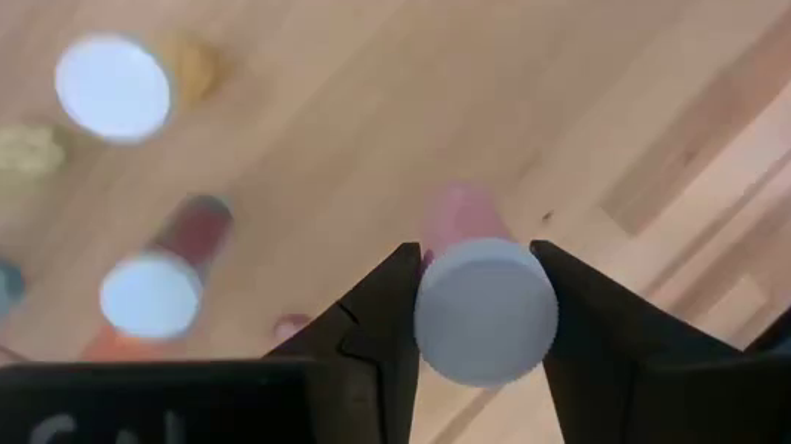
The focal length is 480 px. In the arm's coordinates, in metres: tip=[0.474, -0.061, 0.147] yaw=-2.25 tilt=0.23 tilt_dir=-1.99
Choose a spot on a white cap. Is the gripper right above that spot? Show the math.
White cap: at (488, 304)
Where the gripper would land: (472, 265)
Offset right in the image ≈ -0.005 m, ignoring height (the point only appears right of the landing spot because of the viewpoint)
Offset up in the image ≈ 0.005 m, ignoring height (the point only appears below the landing spot because of the viewpoint)
Image right, in the arm's axes = (cos(yaw), sin(yaw)) = (cos(-2.25), sin(-2.25)) = (-0.628, -0.778)
Image up, in the arm's axes = (-sin(yaw), cos(yaw)) = (0.778, -0.628)
Move = offset right · image right + offset up · image up = -0.005 · (-0.628, -0.778) + 0.005 · (0.778, -0.628) = (0.007, 0.001) m
Goal = tip + move = (0.474, -0.061) + (0.007, 0.001) = (0.481, -0.060) m
Distance to move = √(0.007² + 0.001²) = 0.007 m
Lined up (within 0.02 m)? 0.007 < 0.02, so yes
